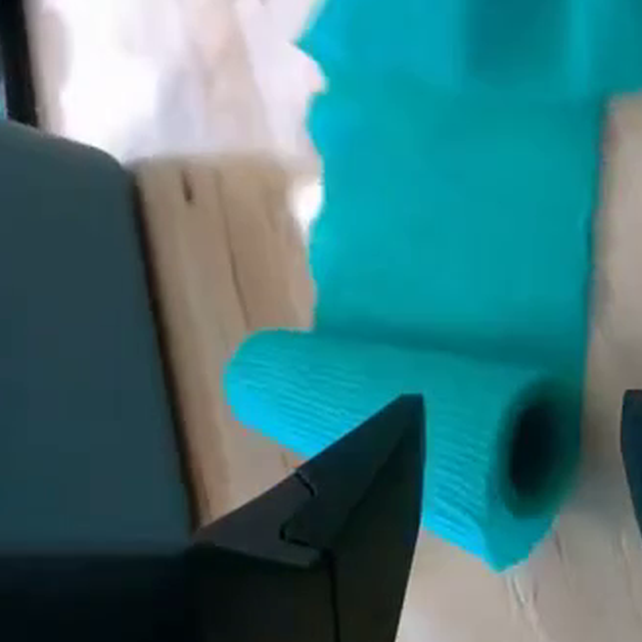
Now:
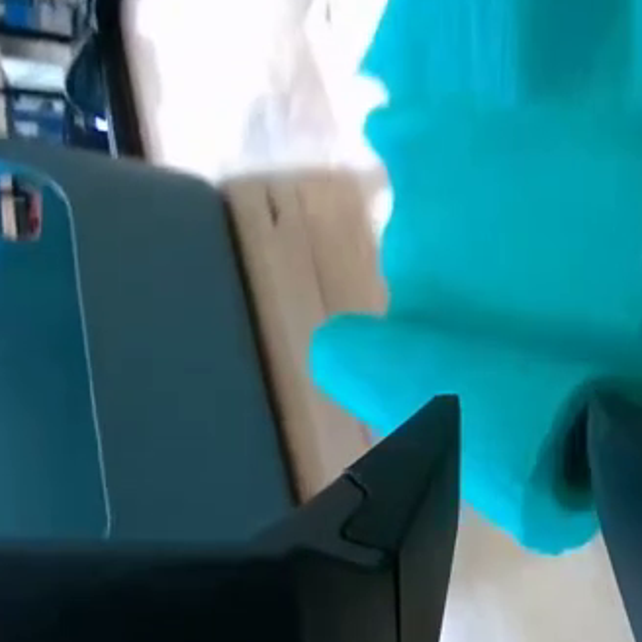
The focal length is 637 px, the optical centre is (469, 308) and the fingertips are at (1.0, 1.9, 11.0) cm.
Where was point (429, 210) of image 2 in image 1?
[364, 199]
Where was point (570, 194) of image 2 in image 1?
[500, 180]
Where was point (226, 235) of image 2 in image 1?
[133, 228]
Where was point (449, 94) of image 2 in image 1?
[391, 74]
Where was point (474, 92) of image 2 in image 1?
[416, 73]
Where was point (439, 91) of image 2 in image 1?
[381, 69]
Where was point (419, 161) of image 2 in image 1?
[356, 146]
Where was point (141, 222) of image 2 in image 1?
[38, 191]
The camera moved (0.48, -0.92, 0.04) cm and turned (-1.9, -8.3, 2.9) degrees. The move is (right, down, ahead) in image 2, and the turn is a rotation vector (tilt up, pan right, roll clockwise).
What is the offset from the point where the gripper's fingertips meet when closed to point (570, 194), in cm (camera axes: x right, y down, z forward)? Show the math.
In image 1: (500, 180)
Lens distortion: small
Corrected for the turn = (500, 180) rotated by (1.9, 8.3, -2.9) degrees = (587, 152)
Parallax in y = 152 - 194 = -42 px
Pixels from centre = 152 - 308 = -156 px
Depth = (focal length * move down - pixels from centre * move ahead) / parallax = (637 * (-0.92) - (-156) * 0.04) / (-42) = (-586.04 - (-6.24)) / (-42) = -579.8 / (-42) = 13.8 cm
Right of the camera = (x - centre x) * depth / focal length = (570 - 469) * 13.8 / 637 = 2.2 cm
Down from the camera = (y - centre y) * depth / focal length = (194 - 308) * 13.8 / 637 = -2.5 cm
Offset = (right, down, depth) - fingertips = (2.2, -2.5, 13.8) - (1.0, 1.9, 11.0) = (1.2, -4.4, 2.8) cm
Between the fingers? no
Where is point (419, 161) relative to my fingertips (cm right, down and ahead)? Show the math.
In image 1: (356, 146)
Lens distortion: small
Corrected for the turn = (356, 146) rotated by (1.9, 8.3, -2.9) degrees = (440, 130)
Parallax in y = 130 - 161 = -31 px
Pixels from centre = 130 - 308 = -178 px
Depth = (focal length * move down - pixels from centre * move ahead) / parallax = (637 * (-0.92) - (-178) * 0.04) / (-31) = (-586.04 - (-7.12)) / (-31) = -578.92 / (-31) = 18.7 cm
Right of the camera = (x - centre x) * depth / focal length = (419 - 469) * 18.7 / 637 = -1.5 cm
Down from the camera = (y - centre y) * depth / focal length = (161 - 308) * 18.7 / 637 = -4.3 cm
Offset = (right, down, depth) - fingertips = (-1.5, -4.3, 18.7) - (1.0, 1.9, 11.0) = (-2.5, -6.2, 7.7) cm
Between the fingers? no
